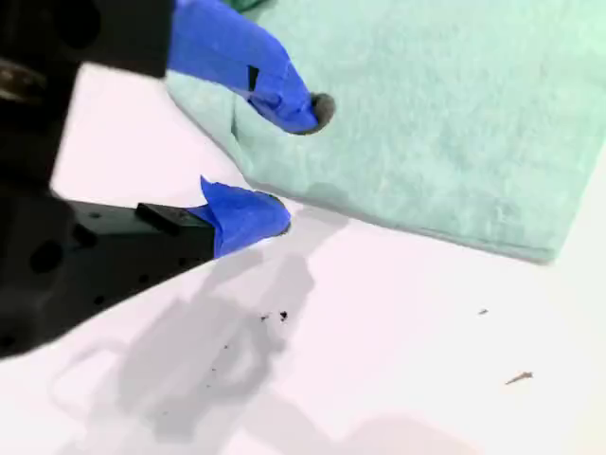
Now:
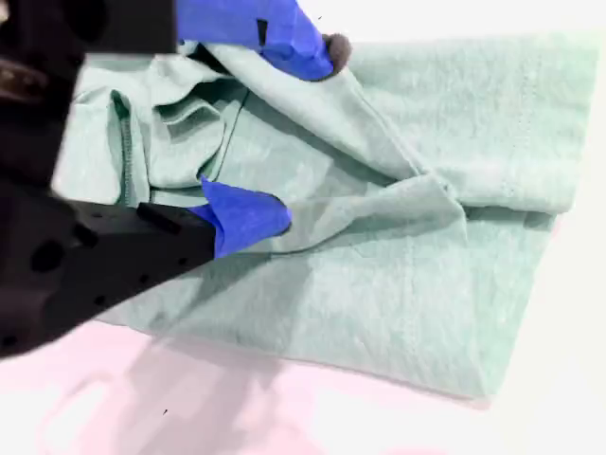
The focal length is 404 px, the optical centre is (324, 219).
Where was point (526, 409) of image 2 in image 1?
out of view
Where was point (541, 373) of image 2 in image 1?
out of view
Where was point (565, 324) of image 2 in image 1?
out of view
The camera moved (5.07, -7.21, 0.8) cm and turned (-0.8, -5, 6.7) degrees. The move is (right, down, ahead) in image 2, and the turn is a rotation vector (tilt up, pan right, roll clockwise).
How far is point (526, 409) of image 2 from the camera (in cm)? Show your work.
Match in image 1: out of view, so can't triangulate
Depth by eye ~ 12.3 cm
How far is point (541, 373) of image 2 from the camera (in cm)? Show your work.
Match in image 1: out of view, so can't triangulate
Depth by eye ~ 12.4 cm
